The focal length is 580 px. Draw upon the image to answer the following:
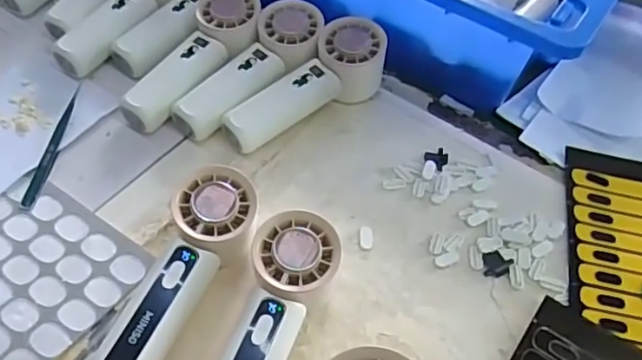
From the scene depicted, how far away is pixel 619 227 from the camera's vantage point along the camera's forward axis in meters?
0.48

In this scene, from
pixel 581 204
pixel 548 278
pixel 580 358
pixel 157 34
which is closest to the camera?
pixel 580 358

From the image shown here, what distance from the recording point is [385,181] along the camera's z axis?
48.6 cm

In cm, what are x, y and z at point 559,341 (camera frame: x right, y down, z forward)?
(16.2, 11.0, 39.9)

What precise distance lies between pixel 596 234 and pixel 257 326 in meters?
0.29

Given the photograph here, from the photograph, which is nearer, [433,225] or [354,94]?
[433,225]

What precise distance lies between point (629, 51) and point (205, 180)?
20.12 inches

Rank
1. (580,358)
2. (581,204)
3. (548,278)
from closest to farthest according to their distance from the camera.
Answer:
(580,358), (548,278), (581,204)

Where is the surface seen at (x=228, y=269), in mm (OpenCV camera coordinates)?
(-65, 63, 406)

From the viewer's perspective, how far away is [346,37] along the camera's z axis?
0.53m

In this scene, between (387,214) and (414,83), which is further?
(414,83)

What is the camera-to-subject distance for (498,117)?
22.01 inches

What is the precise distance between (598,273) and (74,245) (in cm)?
39.2

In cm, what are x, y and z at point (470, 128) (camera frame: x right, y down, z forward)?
(13.7, -4.7, 54.5)

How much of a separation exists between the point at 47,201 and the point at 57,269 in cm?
6.6

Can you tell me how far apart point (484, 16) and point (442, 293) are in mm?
235

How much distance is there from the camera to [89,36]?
0.54 meters

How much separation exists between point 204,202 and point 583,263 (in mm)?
288

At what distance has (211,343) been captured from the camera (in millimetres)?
383

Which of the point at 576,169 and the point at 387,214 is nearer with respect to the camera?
the point at 387,214

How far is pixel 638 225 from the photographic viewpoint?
0.48 m

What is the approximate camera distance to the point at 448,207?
0.47 meters

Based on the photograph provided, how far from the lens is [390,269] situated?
1.422 ft
